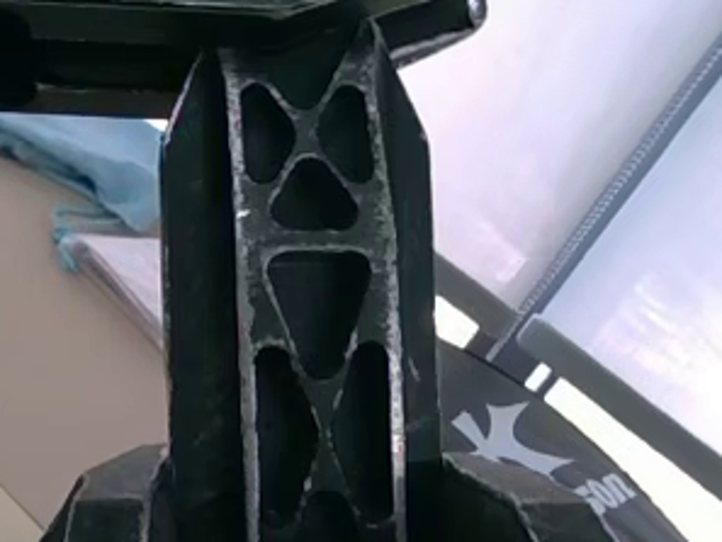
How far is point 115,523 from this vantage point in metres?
0.075

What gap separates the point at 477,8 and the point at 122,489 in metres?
0.071

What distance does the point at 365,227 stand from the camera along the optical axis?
0.098 metres

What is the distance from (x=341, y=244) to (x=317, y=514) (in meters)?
0.027

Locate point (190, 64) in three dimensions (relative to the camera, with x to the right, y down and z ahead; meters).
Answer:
(-0.018, -0.022, 0.104)

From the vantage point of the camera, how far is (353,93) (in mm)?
100

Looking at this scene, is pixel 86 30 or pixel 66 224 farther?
pixel 66 224

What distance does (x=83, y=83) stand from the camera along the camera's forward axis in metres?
0.107

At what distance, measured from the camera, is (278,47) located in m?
0.098

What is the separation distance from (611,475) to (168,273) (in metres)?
0.616

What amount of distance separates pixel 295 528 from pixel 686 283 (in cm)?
77.0

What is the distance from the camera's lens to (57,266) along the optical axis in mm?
543

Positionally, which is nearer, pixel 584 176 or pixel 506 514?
pixel 506 514

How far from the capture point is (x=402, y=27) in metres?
0.115

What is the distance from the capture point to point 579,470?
0.643 meters

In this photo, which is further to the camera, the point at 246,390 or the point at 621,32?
the point at 621,32

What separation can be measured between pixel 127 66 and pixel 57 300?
429 millimetres

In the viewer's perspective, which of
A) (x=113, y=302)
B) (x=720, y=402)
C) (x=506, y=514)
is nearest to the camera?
(x=506, y=514)

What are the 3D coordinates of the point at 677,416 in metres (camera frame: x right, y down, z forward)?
(0.256, 0.121, 0.806)

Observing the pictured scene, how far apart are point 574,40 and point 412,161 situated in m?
0.783

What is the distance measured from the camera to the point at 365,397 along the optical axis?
0.314ft

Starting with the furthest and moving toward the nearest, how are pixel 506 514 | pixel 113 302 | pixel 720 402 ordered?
pixel 720 402
pixel 113 302
pixel 506 514

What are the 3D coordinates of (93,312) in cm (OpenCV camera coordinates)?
(-14.9, 2.4, 52.2)
